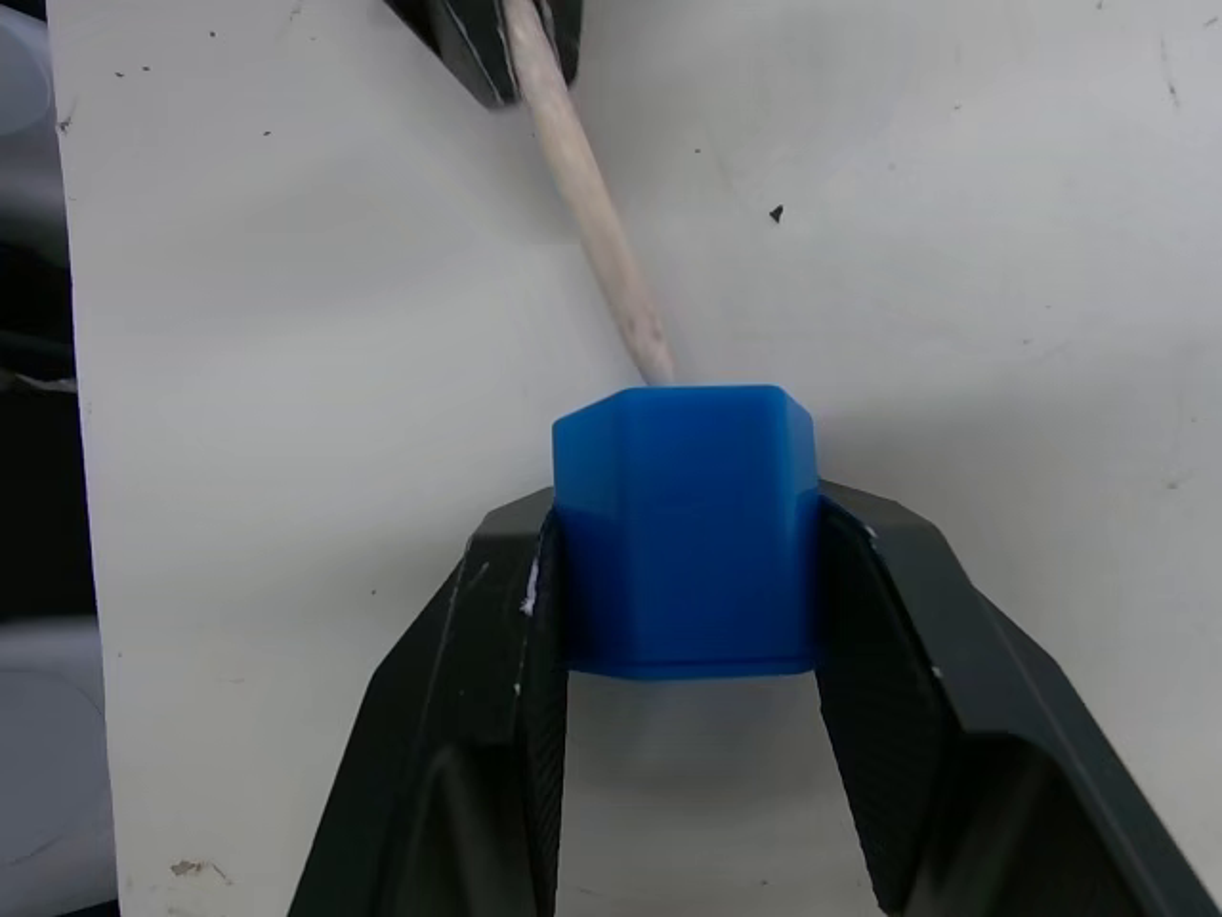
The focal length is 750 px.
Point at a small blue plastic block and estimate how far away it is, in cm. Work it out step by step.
Position in the image: (684, 486)
Edge pixels: (683, 387), (688, 676)
Apparent size = sqrt((688 - 683)**2 + (676 - 387)**2) = 289 px
Actual size ~ 3.0 cm
Depth = focal length * actual size / apparent size = 750 * 3.0 / 289 = 7.8 cm
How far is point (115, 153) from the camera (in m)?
0.118
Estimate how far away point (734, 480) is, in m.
0.078
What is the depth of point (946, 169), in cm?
10.9
